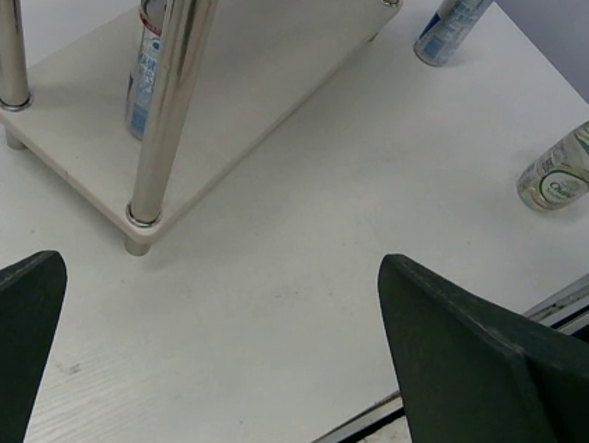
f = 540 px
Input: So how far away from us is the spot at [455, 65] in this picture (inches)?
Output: 30.9
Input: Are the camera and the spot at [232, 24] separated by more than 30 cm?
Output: yes
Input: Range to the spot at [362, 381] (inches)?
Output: 20.1
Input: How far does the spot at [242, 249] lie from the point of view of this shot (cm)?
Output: 53.1
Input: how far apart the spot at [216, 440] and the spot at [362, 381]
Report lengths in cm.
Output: 14.7
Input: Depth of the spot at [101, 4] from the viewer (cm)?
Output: 62.3
